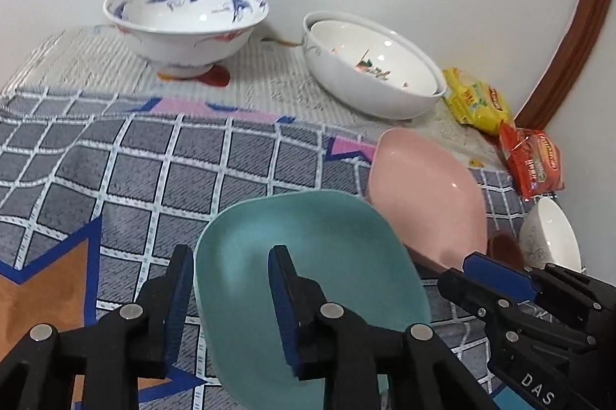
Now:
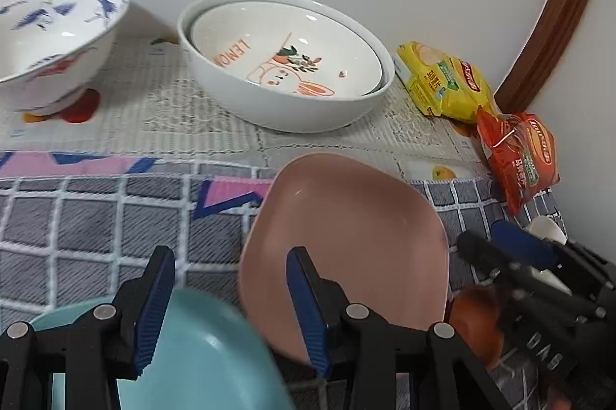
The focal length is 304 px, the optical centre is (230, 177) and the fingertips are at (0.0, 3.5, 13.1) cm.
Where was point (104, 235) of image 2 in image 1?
[264, 162]
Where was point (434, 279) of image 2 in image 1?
[477, 231]
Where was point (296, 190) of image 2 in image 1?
[391, 152]
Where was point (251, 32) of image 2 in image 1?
[345, 44]
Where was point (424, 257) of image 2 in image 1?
[471, 212]
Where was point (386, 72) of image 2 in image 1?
[440, 84]
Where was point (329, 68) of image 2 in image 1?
[396, 79]
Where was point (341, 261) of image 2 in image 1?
[420, 207]
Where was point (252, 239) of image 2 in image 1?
[371, 181]
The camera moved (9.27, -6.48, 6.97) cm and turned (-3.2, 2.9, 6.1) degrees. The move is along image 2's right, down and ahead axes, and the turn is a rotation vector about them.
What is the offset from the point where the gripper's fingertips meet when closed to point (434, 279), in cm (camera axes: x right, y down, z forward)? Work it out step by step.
Same point in image 1: (477, 231)
Lens distortion: too large to triangulate
Estimated depth: about 16.6 cm
Right of the camera: about 14.1 cm
Down from the camera: about 7.0 cm
Offset = (right, down, depth) - fingertips = (14.1, 7.0, 16.6) - (0.0, 3.5, 13.1) = (14.1, 3.5, 3.5) cm
Between the fingers? no
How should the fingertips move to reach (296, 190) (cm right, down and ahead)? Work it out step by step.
Same point in image 1: (391, 152)
Lens distortion: too large to triangulate
Estimated depth: about 20.4 cm
Right of the camera = (x - centre x) * depth / focal length = (296 - 230) * 20.4 / 304 = 4.4 cm
Down from the camera = (y - centre y) * depth / focal length = (190 - 177) * 20.4 / 304 = 0.9 cm
Offset = (right, down, depth) - fingertips = (4.4, 0.9, 20.4) - (0.0, 3.5, 13.1) = (4.4, -2.6, 7.3) cm
Between the fingers? no
